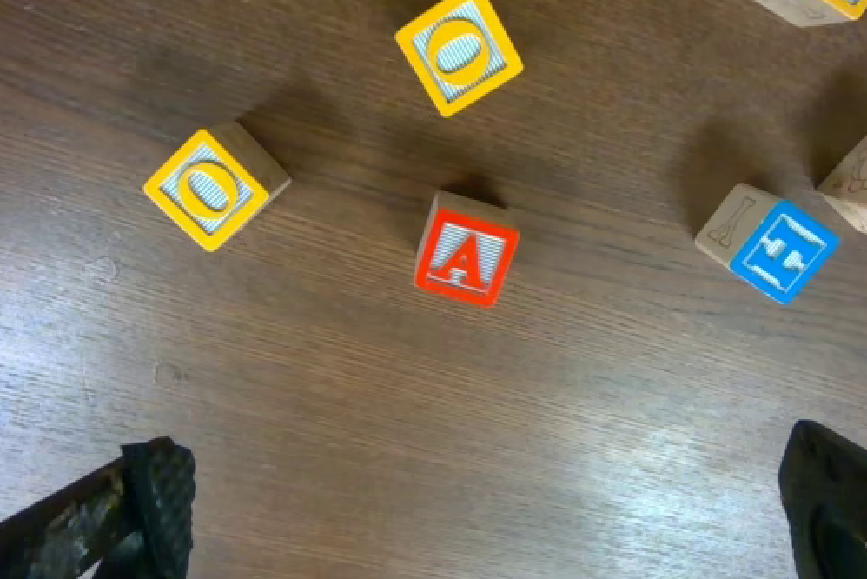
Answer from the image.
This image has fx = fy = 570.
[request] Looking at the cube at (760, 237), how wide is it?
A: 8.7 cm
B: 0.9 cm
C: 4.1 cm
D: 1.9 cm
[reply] C: 4.1 cm
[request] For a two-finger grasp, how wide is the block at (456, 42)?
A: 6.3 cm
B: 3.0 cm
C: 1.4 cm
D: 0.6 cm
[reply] B: 3.0 cm
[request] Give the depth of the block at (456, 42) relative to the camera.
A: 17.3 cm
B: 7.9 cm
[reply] A: 17.3 cm
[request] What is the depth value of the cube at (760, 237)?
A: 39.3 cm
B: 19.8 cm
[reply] B: 19.8 cm
